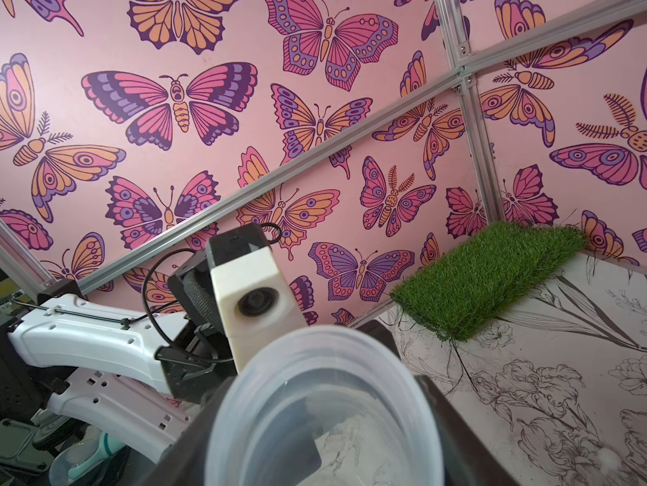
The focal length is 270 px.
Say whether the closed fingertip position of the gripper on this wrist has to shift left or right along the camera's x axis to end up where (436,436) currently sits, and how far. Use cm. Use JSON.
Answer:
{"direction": "right", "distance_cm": 2.7}

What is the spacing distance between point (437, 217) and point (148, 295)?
0.74 metres

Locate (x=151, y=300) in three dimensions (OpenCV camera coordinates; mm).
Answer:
(-402, 125, 642)

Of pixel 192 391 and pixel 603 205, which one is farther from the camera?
pixel 603 205

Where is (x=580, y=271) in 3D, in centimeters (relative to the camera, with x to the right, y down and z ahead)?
(49.0, 5.1, 51.5)

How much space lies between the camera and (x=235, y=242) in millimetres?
136

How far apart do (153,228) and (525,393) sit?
2.412 ft

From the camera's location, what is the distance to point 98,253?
0.59 meters

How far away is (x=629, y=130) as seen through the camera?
415 mm

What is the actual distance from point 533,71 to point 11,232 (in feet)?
3.43

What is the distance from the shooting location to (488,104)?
0.62 meters

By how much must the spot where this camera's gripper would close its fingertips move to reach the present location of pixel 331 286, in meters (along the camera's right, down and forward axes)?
(0.020, 0.058, 0.635)

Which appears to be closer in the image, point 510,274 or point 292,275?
point 510,274

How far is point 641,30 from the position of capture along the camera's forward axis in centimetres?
35.2

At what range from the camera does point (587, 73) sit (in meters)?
0.43

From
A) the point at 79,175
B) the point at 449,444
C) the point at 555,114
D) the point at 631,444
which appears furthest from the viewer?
the point at 79,175

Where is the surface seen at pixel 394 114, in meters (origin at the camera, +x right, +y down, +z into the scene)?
(0.161, -0.272, 0.613)

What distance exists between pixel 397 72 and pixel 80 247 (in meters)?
0.77

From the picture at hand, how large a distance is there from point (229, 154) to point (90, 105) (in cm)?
25.4

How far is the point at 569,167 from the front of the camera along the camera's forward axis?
0.52 meters

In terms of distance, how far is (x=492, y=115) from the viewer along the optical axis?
623 millimetres

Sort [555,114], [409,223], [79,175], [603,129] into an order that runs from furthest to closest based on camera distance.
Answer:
[409,223] > [79,175] > [555,114] > [603,129]

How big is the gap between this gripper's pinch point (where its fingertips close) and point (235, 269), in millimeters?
63

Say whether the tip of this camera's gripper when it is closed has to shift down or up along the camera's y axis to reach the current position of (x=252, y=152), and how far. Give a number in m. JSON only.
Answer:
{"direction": "up", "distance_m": 0.233}

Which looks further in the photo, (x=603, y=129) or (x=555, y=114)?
(x=555, y=114)

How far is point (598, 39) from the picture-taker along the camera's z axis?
394 mm

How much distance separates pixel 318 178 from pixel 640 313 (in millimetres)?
597
